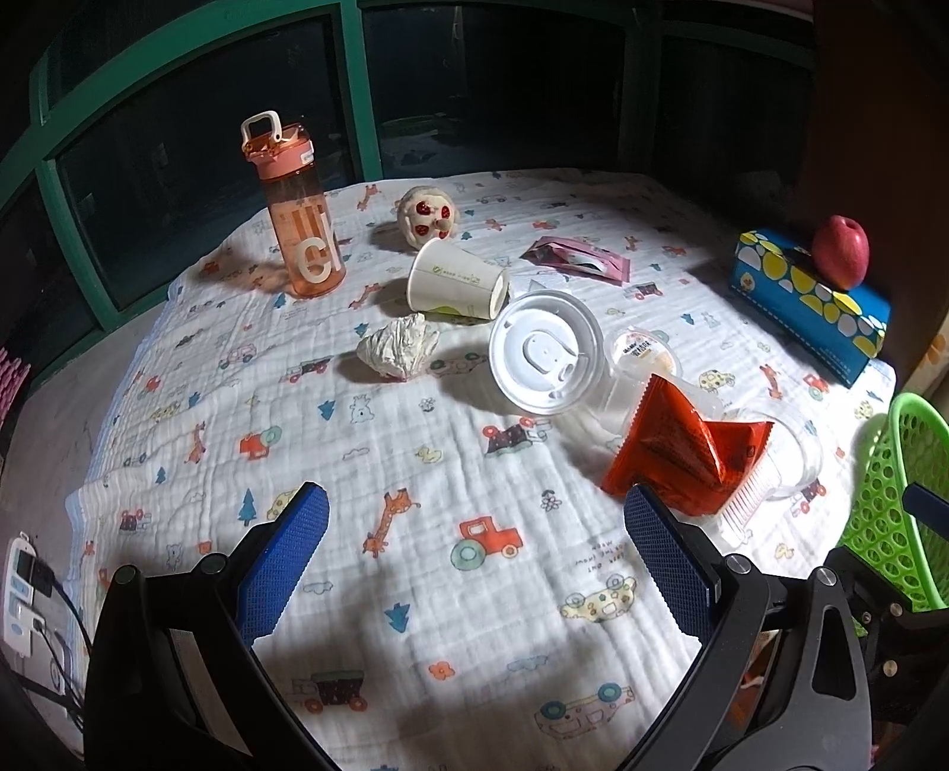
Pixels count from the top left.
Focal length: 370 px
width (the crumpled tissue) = 6 centimetres
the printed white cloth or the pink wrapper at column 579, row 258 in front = the printed white cloth
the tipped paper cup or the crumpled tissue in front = the crumpled tissue
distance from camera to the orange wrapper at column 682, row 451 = 19 centimetres
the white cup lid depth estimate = 28 centimetres
